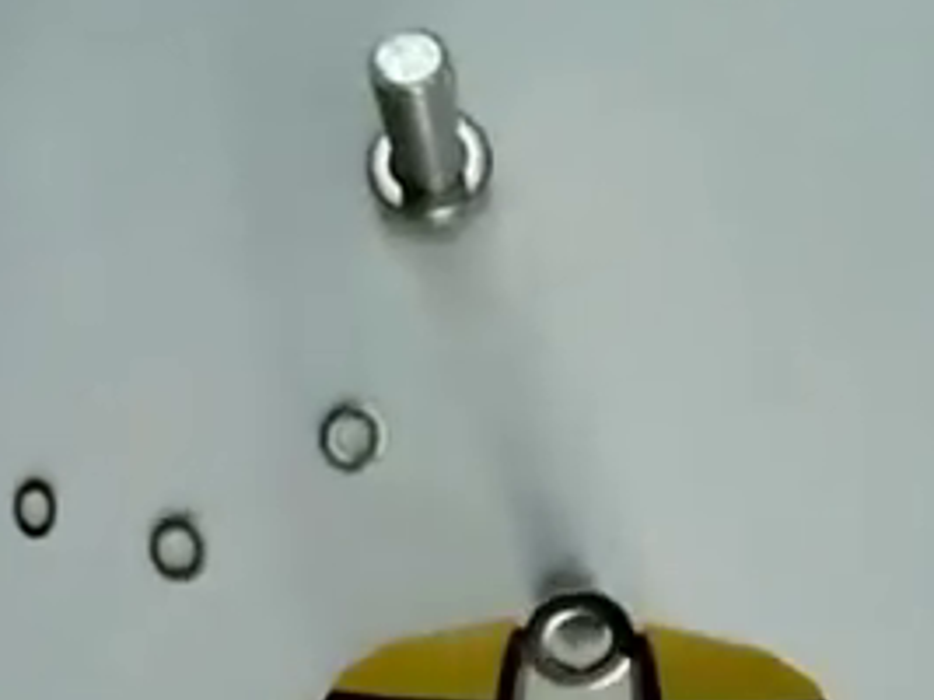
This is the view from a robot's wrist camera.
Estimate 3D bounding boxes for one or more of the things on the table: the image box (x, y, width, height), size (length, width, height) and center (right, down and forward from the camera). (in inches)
- silver metal bolt: [371, 32, 119, 192]; [1.2, 1.0, 2.6]; [-0.5, -2.1, 7.4] in

